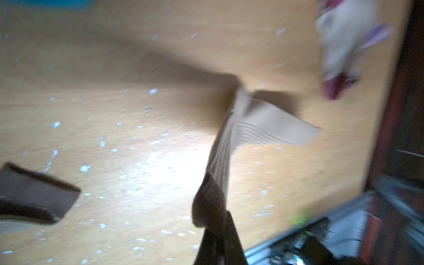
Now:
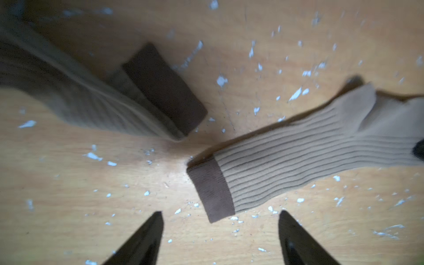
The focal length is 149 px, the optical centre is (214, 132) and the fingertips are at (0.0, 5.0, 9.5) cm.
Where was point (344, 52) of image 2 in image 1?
[179, 122]
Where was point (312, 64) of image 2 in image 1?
[156, 136]
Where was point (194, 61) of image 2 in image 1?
[55, 163]
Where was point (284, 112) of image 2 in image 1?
[147, 170]
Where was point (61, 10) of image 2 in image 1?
out of view
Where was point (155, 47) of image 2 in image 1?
[15, 164]
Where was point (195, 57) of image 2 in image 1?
[54, 161]
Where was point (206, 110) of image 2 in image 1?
[79, 190]
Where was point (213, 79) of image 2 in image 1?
[77, 169]
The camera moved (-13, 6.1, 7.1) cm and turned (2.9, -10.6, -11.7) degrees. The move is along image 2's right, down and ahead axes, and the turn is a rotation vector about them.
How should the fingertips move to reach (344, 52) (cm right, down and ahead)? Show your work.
In image 1: (179, 122)
Lens distortion: small
Corrected for the turn = (179, 122) rotated by (-2.9, 10.6, 11.7) degrees = (209, 126)
Parallax in x = 209 - 344 = -135 px
Pixels from centre = 209 - 214 = -5 px
Depth = (focal length · move right - pixels from centre · move ahead) / parallax = (149 · (-13) - (-5) · 7.1) / (-135) = (-1937 - (-35.5)) / (-135) = -1901.5 / (-135) = 14.1 cm
Right of the camera ≈ 12.3 cm
Down from the camera ≈ -7.2 cm
From the fingertips = (right, down, depth) - fingertips = (12.3, -7.2, 14.1) - (0.0, 5.0, 9.5) = (12.3, -12.2, 4.6) cm
Would the fingertips close on that exact spot? no
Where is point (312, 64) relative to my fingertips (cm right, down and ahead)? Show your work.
In image 1: (156, 136)
Lens distortion: small
Corrected for the turn = (156, 136) rotated by (-2.9, 10.6, 11.7) degrees = (185, 135)
Parallax in x = 185 - 312 = -127 px
Pixels from centre = 185 - 214 = -29 px
Depth = (focal length · move right - pixels from centre · move ahead) / parallax = (149 · (-13) - (-29) · 7.1) / (-127) = (-1937 - (-205.9)) / (-127) = -1731.1 / (-127) = 13.6 cm
Right of the camera ≈ 8.9 cm
Down from the camera ≈ -5.9 cm
From the fingertips = (right, down, depth) - fingertips = (8.9, -5.9, 13.6) - (0.0, 5.0, 9.5) = (8.9, -10.9, 4.1) cm
Would the fingertips close on that exact spot? no
